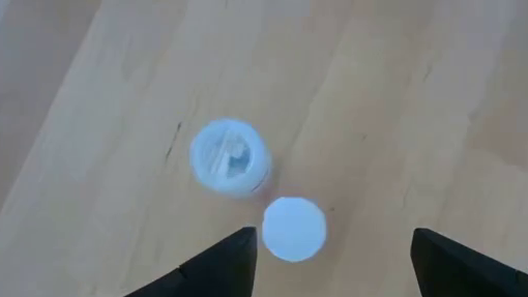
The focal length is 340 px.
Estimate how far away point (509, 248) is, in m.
0.20
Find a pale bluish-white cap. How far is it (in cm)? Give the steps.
Location: (295, 221)
Endpoints: (262, 229), (326, 229)
Span in the image = 326 - 262 = 64 px
True span: about 2.6 cm
Distance = focal length * true span / span in the image = 340 * 2.6 / 64 = 13.8 cm
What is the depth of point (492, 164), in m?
0.20
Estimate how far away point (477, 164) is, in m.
0.20
